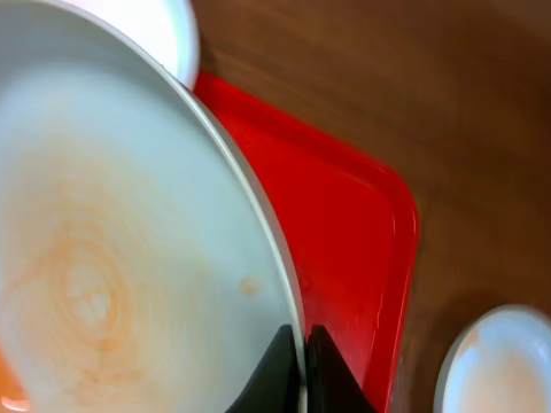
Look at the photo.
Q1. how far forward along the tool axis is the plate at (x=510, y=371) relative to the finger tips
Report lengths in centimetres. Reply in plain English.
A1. Moving straight along its axis, the tool tip reaches the level of the plate at (x=510, y=371) after 18 cm.

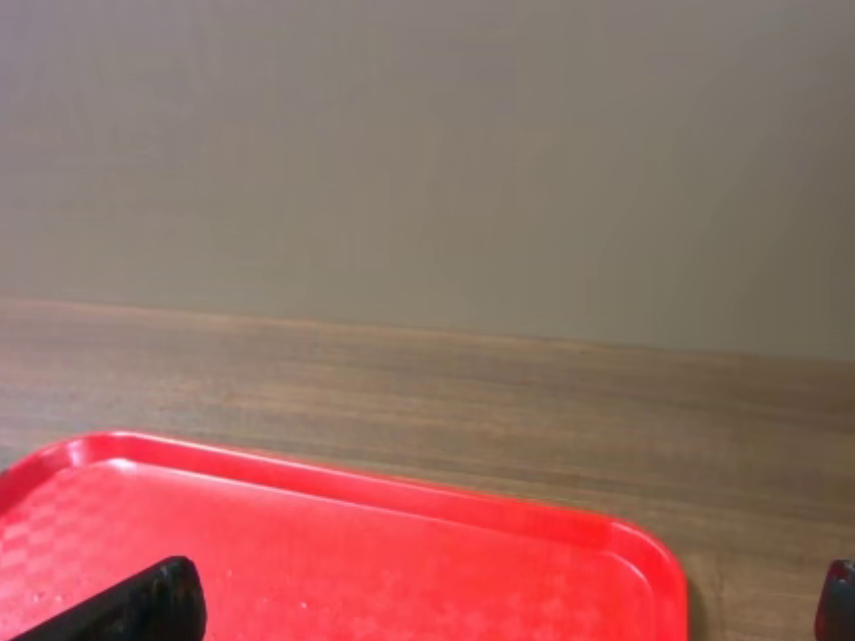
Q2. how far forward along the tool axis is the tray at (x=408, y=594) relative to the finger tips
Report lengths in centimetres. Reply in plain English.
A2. Moving straight along its axis, the tool tip reaches the level of the tray at (x=408, y=594) after 18 cm.

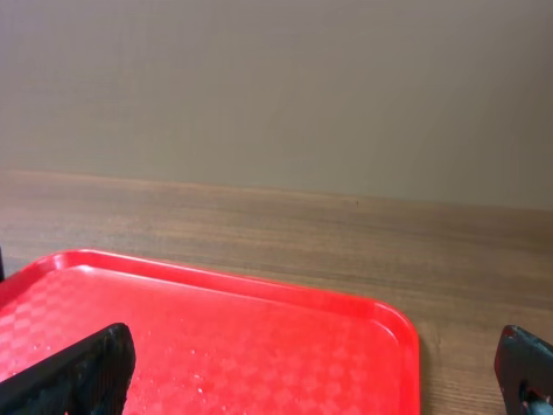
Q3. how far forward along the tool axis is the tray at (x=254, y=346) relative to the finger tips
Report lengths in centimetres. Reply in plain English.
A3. Moving straight along its axis, the tool tip reaches the level of the tray at (x=254, y=346) after 18 cm.

